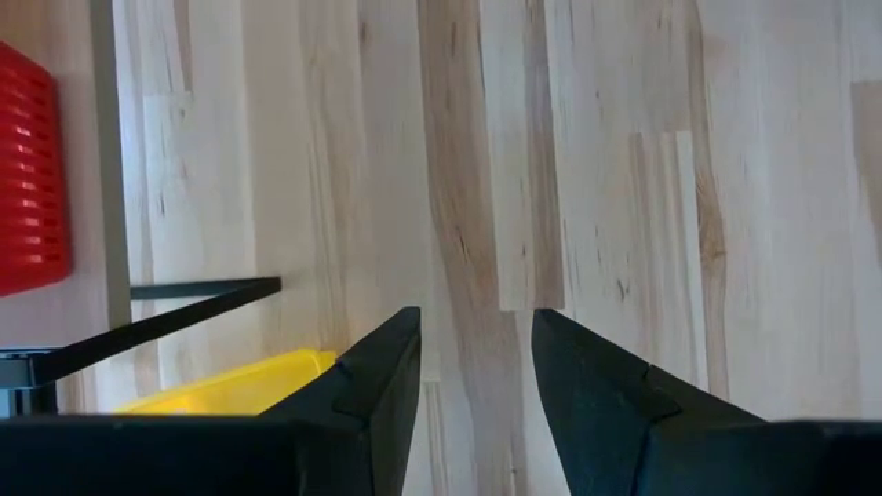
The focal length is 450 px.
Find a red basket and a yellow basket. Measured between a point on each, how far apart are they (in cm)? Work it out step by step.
Red basket: at (35, 234), depth ≈ 17.2 cm
Yellow basket: at (237, 393), depth ≈ 33.5 cm
Difference in the image plane ≈ 11.3 cm
Depth difference = 33.5 - 17.2 = 16.3 cm
Straight-line distance = √(difference in the image plane² + depth difference²) = √(11.3² + 16.3²) = 19.8 cm
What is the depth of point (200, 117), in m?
0.342
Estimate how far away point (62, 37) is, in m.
0.188
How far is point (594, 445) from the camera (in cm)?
7.4
